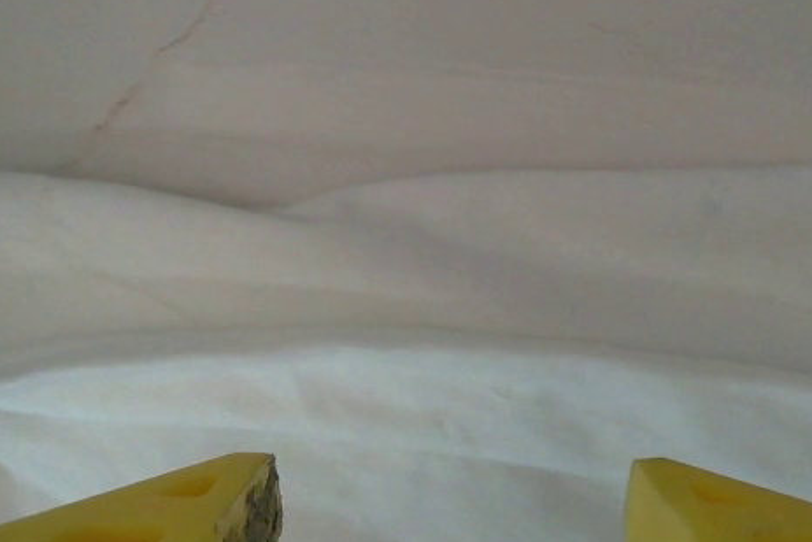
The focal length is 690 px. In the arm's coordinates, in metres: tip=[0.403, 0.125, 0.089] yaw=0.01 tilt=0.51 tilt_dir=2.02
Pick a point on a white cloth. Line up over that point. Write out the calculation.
White cloth: pixel (456, 355)
Where the gripper would land: (522, 383)
Gap right in the picture ≈ -0.016 m
Gap up in the picture ≈ 0.006 m
Picture right, in the arm's axes = (cos(yaw), sin(yaw)) = (cos(0.01), sin(0.01)) = (1.000, 0.010)
Picture up, in the arm's axes = (-sin(yaw), cos(yaw)) = (-0.010, 1.000)
Move = gap right × picture right + gap up × picture up = -0.016 × (1.000, 0.010) + 0.006 × (-0.010, 1.000) = (-0.016, 0.006) m
Goal = tip + move = (0.403, 0.125) + (-0.016, 0.006) = (0.387, 0.131) m
Length of the move = √((-0.016)² + 0.006²) = 0.017 m
Lined up to begin with (within 0.02 m)? 0.017 < 0.02, so yes
